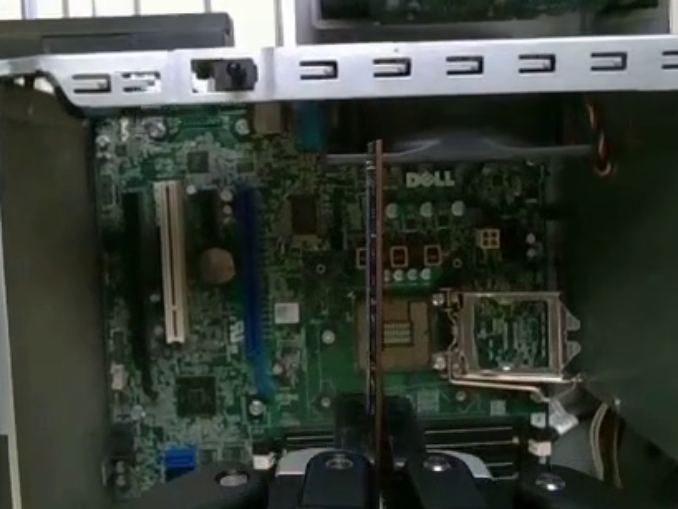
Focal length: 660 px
The camera is separated from the spot at pixel (377, 92) by 0.20 m.
The range from the camera to the spot at pixel (93, 325) is 0.35 m.
The real-world distance between the spot at pixel (93, 325) and the spot at pixel (377, 92) is approximately 0.23 m.
